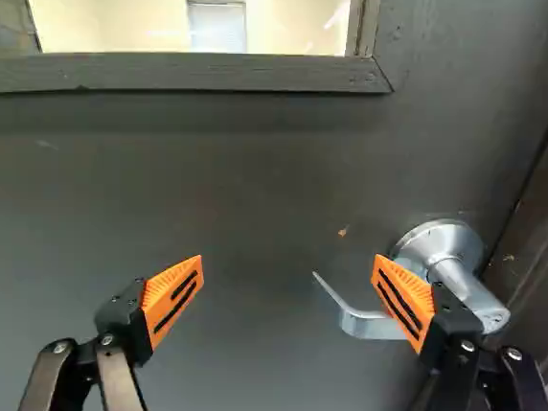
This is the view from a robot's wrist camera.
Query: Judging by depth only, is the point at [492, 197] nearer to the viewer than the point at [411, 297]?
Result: no
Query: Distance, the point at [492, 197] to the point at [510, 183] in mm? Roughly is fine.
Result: approximately 17 mm
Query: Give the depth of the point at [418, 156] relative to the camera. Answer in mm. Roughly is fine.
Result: approximately 176 mm
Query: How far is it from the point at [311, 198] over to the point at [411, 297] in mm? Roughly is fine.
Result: approximately 97 mm
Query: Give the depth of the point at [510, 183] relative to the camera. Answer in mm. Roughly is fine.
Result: approximately 187 mm
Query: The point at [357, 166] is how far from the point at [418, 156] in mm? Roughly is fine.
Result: approximately 48 mm
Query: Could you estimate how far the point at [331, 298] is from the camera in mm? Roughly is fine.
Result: approximately 179 mm
